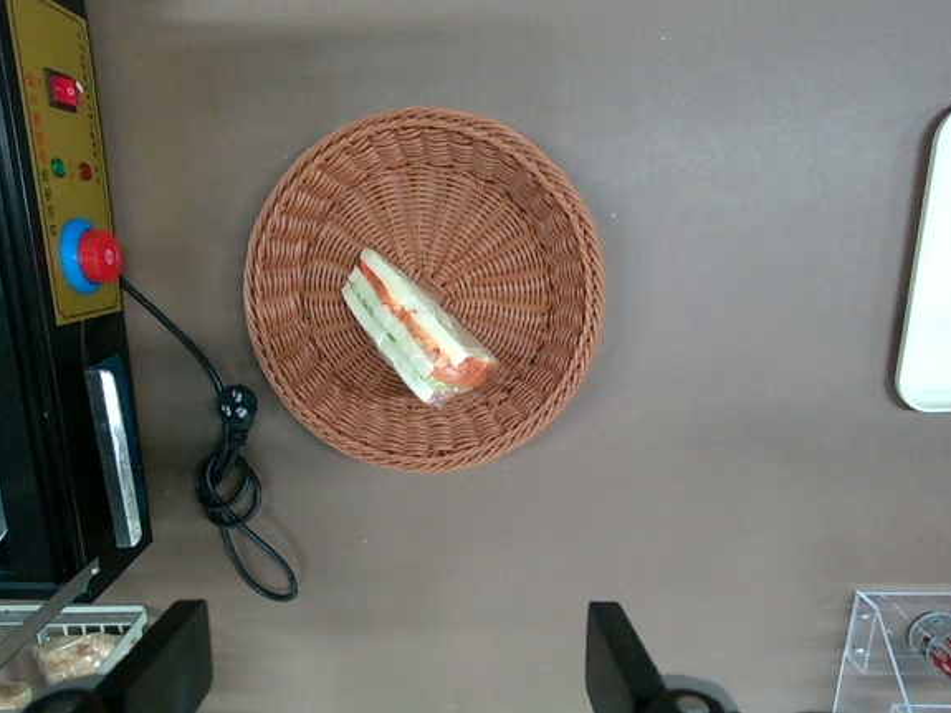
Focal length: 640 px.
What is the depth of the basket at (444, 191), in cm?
51.3
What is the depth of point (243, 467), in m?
0.615
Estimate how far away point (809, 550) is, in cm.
63.5
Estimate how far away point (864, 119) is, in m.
0.530
